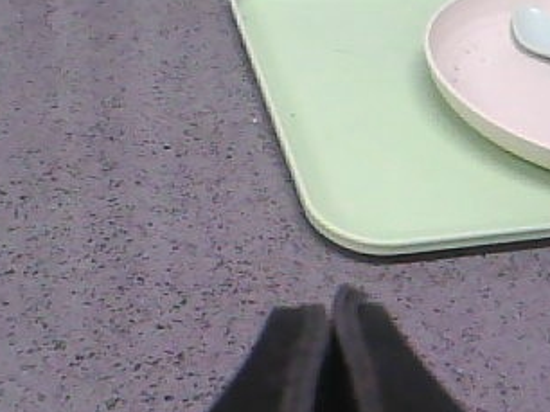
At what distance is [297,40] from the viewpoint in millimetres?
524

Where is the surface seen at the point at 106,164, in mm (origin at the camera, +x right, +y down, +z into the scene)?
(-80, -20, 424)

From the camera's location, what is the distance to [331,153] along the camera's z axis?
0.439 metres

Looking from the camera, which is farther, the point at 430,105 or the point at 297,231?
the point at 430,105

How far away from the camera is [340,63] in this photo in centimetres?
50.7

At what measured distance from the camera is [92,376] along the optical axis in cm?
32.9

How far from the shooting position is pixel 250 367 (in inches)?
4.01

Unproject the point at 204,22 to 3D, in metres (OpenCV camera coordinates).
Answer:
(-0.043, -0.112, 0.538)

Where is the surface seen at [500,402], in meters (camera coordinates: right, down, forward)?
(0.084, 0.073, 0.328)

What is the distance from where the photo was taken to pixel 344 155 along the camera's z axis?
439 mm

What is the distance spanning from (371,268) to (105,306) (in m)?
0.111

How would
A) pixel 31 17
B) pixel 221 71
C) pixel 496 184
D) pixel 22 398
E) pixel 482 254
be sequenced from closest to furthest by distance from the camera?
1. pixel 22 398
2. pixel 482 254
3. pixel 496 184
4. pixel 221 71
5. pixel 31 17

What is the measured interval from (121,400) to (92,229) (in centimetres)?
9.3

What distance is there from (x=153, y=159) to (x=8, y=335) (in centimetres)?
12.0

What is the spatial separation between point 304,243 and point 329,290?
0.030 meters

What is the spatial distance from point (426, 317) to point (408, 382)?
27.0 centimetres

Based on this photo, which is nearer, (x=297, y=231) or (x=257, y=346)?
(x=257, y=346)

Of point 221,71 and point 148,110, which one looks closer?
point 148,110

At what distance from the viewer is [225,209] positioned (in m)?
0.404

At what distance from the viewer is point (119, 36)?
1.699 ft

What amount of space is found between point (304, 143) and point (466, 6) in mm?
156

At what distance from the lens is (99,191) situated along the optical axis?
408 millimetres

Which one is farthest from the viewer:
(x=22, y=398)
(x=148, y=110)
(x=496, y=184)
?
(x=148, y=110)
